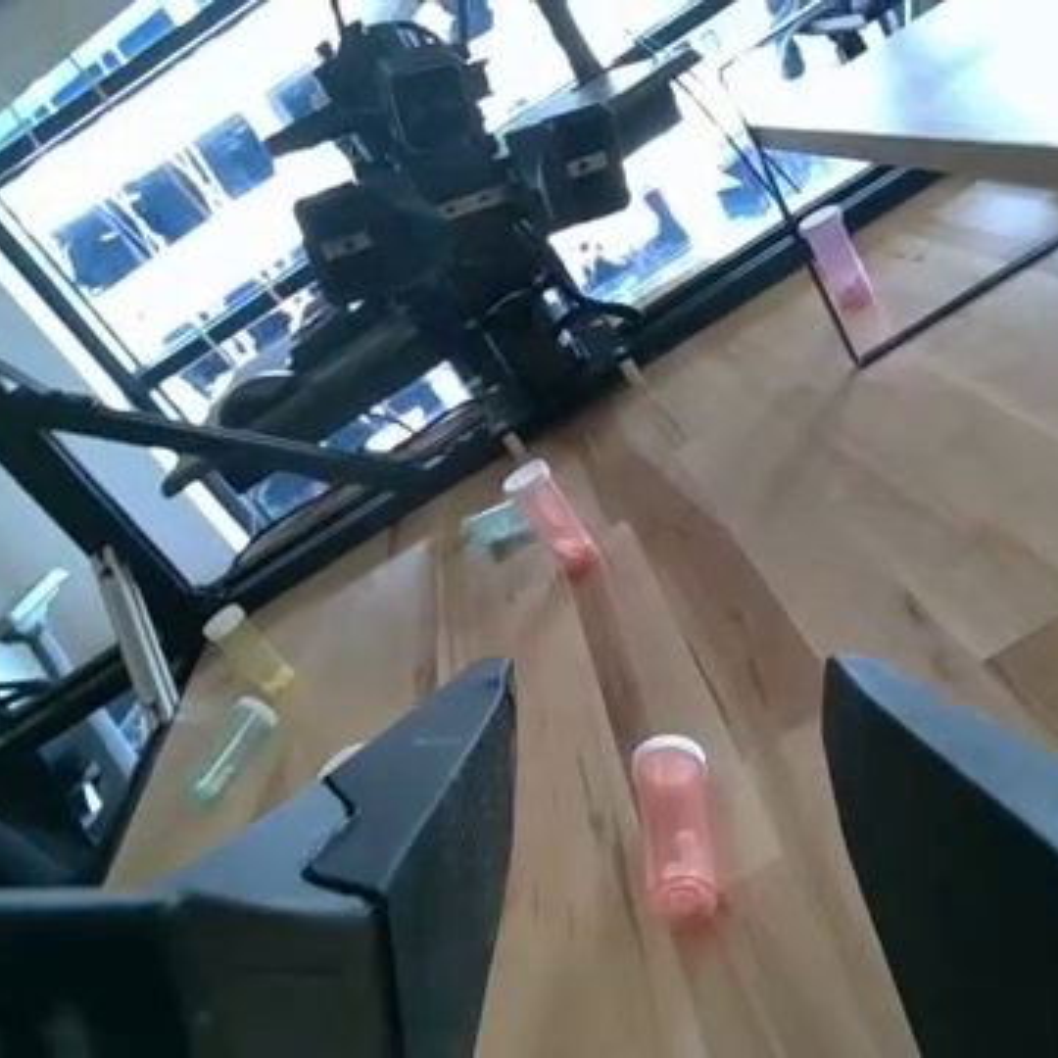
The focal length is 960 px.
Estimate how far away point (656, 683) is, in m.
0.414
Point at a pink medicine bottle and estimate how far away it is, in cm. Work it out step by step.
Location: (671, 759)
Endpoints: (666, 735), (684, 925)
Size in the image = sqrt((684 - 666)^2 + (925 - 735)^2) = 191 px
True size: about 6.4 cm
Distance from the camera = focal length * true size / size in the image = 960 * 6.4 / 191 = 32.2 cm
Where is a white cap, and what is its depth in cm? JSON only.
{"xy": [227, 618], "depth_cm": 65.5}
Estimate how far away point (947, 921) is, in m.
0.078
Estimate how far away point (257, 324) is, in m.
3.150
